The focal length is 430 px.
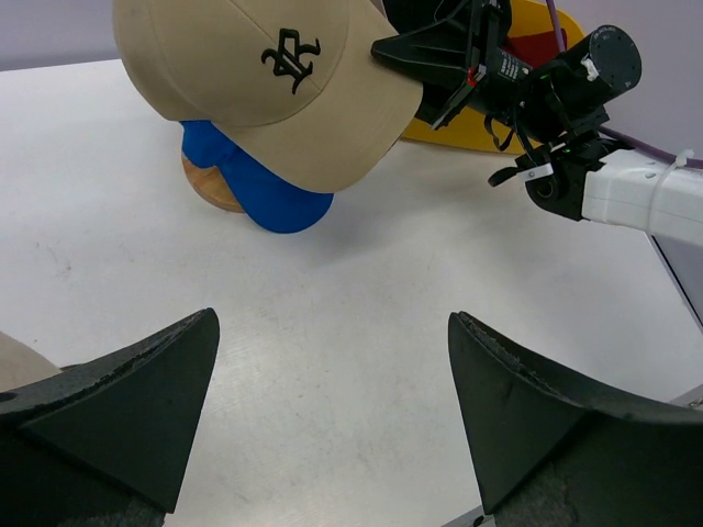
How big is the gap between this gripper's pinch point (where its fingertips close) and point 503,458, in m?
0.071

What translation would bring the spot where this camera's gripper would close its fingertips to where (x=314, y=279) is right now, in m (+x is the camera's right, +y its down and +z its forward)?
(-0.039, -0.003, 0.398)

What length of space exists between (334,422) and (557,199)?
0.336 m

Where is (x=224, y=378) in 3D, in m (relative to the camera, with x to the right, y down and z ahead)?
(-0.140, 0.124, 0.486)

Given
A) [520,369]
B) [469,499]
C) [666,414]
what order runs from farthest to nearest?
[469,499] → [520,369] → [666,414]

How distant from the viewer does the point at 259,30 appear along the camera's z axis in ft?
0.969

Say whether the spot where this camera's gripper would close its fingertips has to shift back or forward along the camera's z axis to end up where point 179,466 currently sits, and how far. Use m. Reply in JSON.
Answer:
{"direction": "back", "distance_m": 0.035}

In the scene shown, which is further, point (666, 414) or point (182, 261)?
point (182, 261)

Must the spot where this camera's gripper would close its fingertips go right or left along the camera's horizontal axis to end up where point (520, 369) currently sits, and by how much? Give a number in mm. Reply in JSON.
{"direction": "right", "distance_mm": 41}

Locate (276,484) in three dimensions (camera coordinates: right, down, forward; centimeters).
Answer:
(-7.9, 23.3, 46.2)

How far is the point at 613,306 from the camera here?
0.636 metres

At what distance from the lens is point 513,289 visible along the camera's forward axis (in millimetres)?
607

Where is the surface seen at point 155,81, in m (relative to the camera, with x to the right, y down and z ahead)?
(-0.142, -0.137, 0.314)

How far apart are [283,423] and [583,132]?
0.423m

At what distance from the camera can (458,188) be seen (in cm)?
64.3

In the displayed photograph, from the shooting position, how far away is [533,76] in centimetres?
38.7

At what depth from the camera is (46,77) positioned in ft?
1.823

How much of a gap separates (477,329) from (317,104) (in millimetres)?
279

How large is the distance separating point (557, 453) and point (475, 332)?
5.0 centimetres

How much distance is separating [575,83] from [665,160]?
0.325 feet

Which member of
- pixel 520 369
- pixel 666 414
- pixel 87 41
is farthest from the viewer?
pixel 87 41

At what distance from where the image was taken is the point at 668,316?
0.653 meters

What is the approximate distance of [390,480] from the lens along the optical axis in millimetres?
489

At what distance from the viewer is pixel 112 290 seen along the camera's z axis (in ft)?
1.607

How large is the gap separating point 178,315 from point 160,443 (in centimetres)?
42.2

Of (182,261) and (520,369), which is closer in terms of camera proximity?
(520,369)
